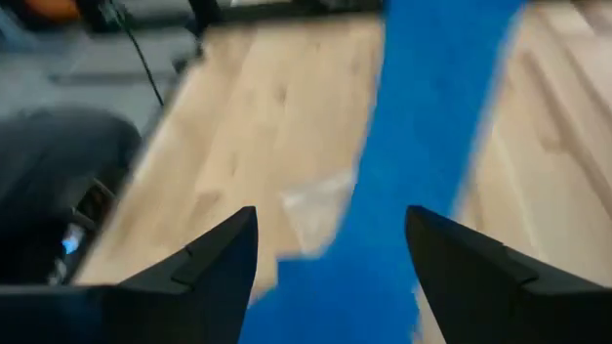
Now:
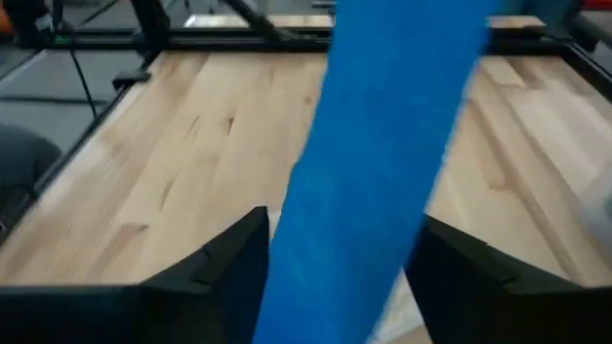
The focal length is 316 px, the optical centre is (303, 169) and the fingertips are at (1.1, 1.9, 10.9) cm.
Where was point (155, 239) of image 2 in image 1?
[229, 208]
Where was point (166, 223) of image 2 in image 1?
[237, 192]
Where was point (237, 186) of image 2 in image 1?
[296, 155]
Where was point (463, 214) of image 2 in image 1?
[513, 179]
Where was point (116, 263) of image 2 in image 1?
[199, 228]
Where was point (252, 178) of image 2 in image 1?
[309, 147]
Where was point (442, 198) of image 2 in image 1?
[493, 162]
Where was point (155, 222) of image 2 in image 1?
[228, 192]
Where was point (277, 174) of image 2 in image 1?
[332, 142]
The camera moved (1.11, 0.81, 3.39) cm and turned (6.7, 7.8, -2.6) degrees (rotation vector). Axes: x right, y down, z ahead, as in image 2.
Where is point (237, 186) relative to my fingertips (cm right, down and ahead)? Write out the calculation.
Same point in image 1: (296, 155)
Lens distortion: small
Corrected for the turn = (296, 155) rotated by (-6.7, -7.8, 2.6) degrees = (252, 191)
Disparity in x = 252 - 237 = 15 px
Pixels from centre = 252 - 303 = -51 px
Depth = (focal length * move right - pixels from centre * move ahead) / disparity = (316 * 1.11 - (-51) * 3.39) / 15 = (350.76 - (-172.89)) / 15 = 523.65 / 15 = 34.9 cm
Right of the camera = (x - centre x) * depth / focal length = (237 - 303) * 34.9 / 316 = -7.3 cm
Down from the camera = (y - centre y) * depth / focal length = (186 - 169) * 34.9 / 316 = 1.9 cm
Offset = (right, down, depth) - fingertips = (-7.3, 1.9, 34.9) - (1.1, 1.9, 10.9) = (-8.4, 0.0, 24.0) cm
Between the fingers? no
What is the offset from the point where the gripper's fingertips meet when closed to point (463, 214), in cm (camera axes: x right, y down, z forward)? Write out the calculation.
Same point in image 1: (513, 179)
Lens distortion: small
Corrected for the turn = (513, 179) rotated by (-6.7, -7.8, 2.6) degrees = (456, 222)
Disparity in y = 222 - 214 = 8 px, too small to triangulate
Depth by eye ~ 31.9 cm
Right of the camera ~ 16.3 cm
Down from the camera ~ 4.6 cm
Offset = (right, down, depth) - fingertips = (16.3, 4.6, 31.9) - (1.1, 1.9, 10.9) = (15.2, 2.7, 21.0) cm
Between the fingers? no
